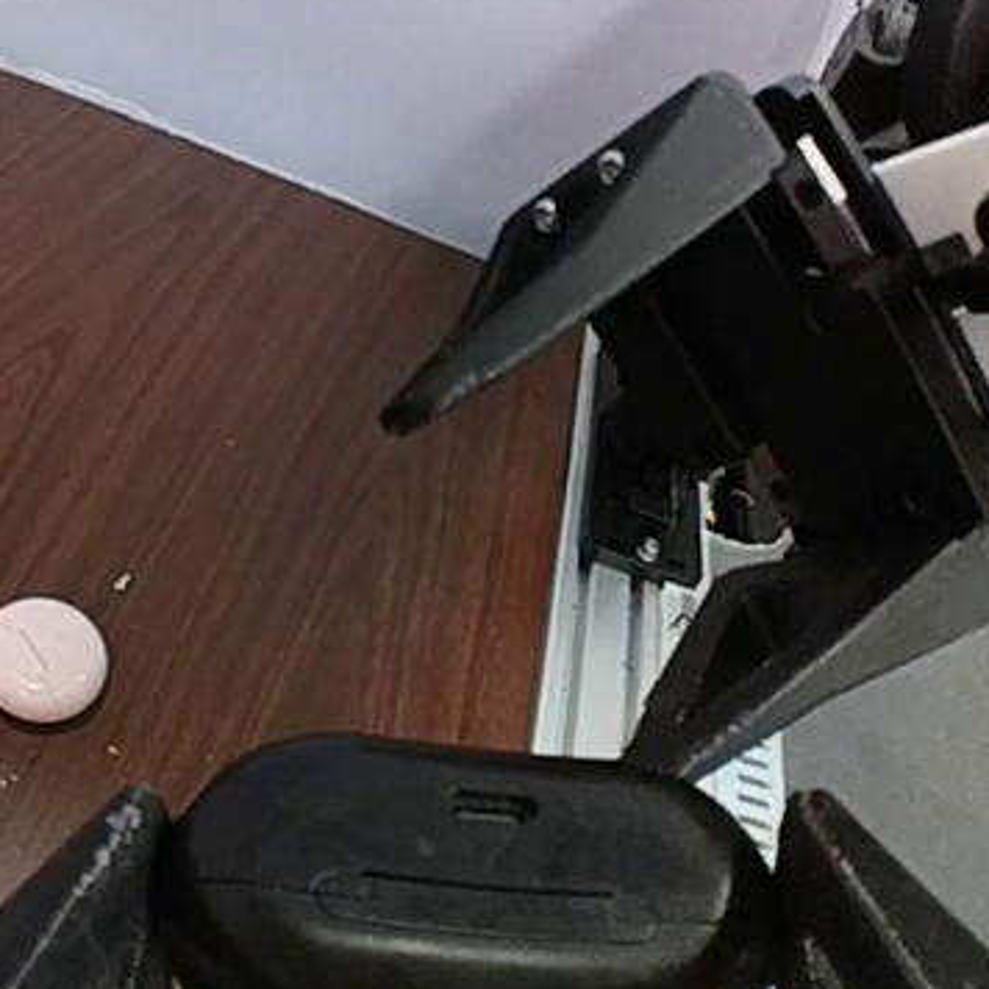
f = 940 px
To grab the black case at pixel <343, 870>, do I steer left or right? Reply in plain English.

Left, no doubt.

